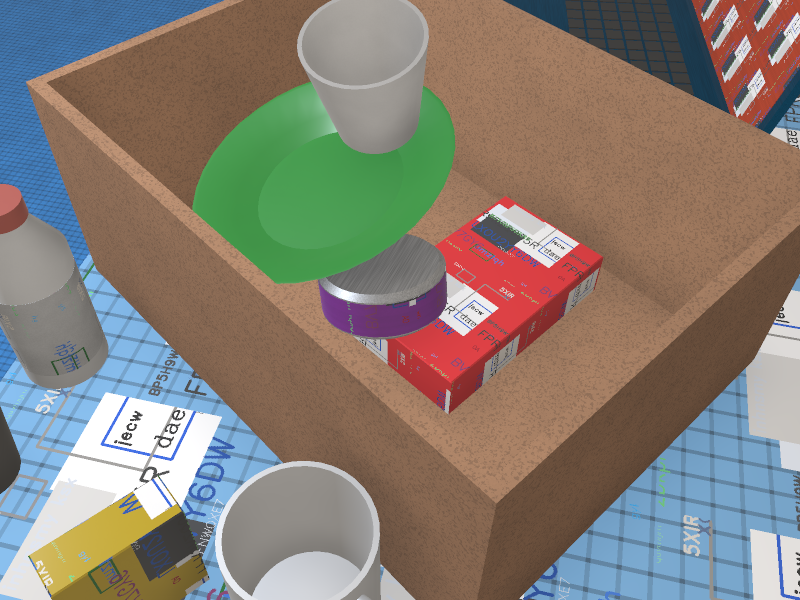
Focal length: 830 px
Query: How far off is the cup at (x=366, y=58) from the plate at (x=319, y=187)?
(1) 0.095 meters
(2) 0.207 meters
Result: 1
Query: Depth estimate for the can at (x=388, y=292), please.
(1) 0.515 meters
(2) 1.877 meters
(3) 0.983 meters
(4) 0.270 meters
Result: 1
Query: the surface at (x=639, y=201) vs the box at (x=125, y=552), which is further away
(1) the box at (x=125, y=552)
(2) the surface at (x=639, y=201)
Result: 2
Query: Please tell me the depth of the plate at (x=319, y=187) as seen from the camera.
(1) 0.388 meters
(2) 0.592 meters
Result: 2
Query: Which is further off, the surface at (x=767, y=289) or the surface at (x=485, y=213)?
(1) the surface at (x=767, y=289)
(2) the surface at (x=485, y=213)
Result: 2
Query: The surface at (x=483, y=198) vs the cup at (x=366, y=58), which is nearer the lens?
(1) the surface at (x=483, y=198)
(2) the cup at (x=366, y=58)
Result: 2
